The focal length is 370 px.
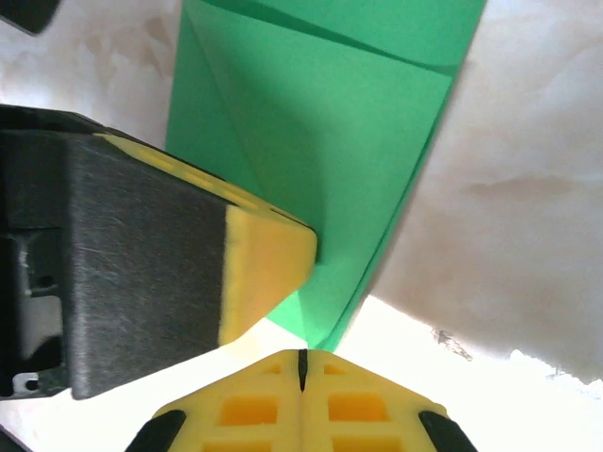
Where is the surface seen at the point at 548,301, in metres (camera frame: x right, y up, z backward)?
(0.061, -0.018, -0.091)

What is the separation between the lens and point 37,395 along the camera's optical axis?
86mm

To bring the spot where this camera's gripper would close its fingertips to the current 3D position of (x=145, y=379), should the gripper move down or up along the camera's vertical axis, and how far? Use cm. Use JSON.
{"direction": "down", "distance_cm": 3.9}

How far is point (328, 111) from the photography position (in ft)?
0.355

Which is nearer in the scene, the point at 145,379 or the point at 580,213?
the point at 580,213

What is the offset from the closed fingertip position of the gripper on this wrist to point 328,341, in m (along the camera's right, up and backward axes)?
(0.008, -0.002, -0.032)

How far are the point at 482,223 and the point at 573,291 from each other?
0.085 feet

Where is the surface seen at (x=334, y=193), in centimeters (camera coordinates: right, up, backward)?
(1.0, 1.1, -11.3)

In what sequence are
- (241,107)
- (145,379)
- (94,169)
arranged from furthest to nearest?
(145,379), (241,107), (94,169)

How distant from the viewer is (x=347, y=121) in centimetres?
10.6

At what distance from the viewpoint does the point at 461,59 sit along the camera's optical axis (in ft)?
0.293

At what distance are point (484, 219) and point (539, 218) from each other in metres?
0.012

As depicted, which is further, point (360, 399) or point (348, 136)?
point (348, 136)

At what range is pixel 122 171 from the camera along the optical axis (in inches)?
2.87

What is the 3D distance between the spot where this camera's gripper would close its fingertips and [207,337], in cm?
2.5

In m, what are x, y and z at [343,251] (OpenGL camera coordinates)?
(0.013, -0.007, -0.115)

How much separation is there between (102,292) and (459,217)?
0.287 feet

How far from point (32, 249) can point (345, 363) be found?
0.071m

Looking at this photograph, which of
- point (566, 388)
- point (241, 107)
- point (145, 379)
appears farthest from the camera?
point (145, 379)

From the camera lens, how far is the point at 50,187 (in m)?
0.075

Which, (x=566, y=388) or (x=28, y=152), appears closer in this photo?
(x=28, y=152)

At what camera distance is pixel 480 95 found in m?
0.089

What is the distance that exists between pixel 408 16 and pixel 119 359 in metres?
0.108

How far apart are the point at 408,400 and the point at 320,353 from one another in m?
0.025

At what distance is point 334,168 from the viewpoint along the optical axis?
111 mm

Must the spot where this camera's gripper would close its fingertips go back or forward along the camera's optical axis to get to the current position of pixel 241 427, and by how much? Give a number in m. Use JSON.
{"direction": "back", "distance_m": 0.033}

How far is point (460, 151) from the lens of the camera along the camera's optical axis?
0.094 m
